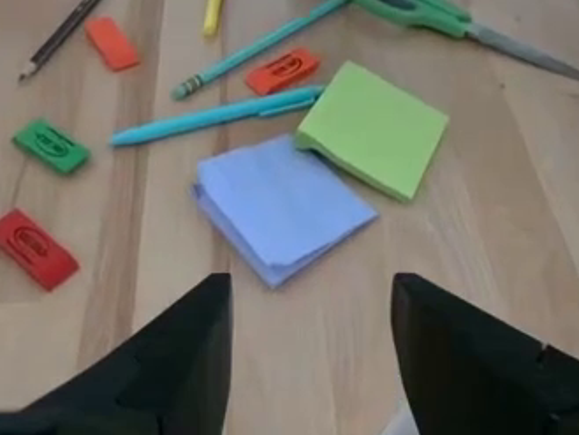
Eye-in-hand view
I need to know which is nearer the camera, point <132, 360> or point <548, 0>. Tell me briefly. Going with point <132, 360>.
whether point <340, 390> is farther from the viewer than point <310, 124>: no
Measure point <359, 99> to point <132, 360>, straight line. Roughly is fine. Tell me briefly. My estimate is 302 mm.
